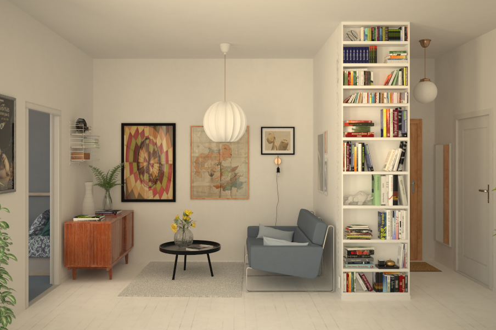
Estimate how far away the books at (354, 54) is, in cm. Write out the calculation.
Endpoints: (354, 47), (353, 63)
Physical size ≈ 17.0 cm
Size in pixels = √((354 - 353)² + (63 - 47)²) = 16 px
Focal length ≈ 490 px
Distance from the camera = focal length × physical size / size in pixels = 490 × 17.0 / 16 = 520.6 cm
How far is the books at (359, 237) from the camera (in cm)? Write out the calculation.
Endpoints: (344, 237), (371, 237)
Physical size ≈ 28.7 cm
Size in pixels = 371 - 344 = 27 px
Distance from the camera = focal length × physical size / size in pixels = 490 × 28.7 / 27 = 520.9 cm
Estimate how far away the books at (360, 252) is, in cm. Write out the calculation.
Endpoints: (343, 251), (374, 252)
Physical size ≈ 32.4 cm
Size in pixels = √((374 - 343)² + (252 - 251)²) = 31 px
Distance from the camera = focal length × physical size / size in pixels = 490 × 32.4 / 31 = 512.1 cm
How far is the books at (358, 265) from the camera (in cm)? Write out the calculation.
Endpoints: (343, 265), (374, 265)
Physical size ≈ 33.1 cm
Size in pixels = 374 - 343 = 31 px
Distance from the camera = focal length × physical size / size in pixels = 490 × 33.1 / 31 = 523.2 cm
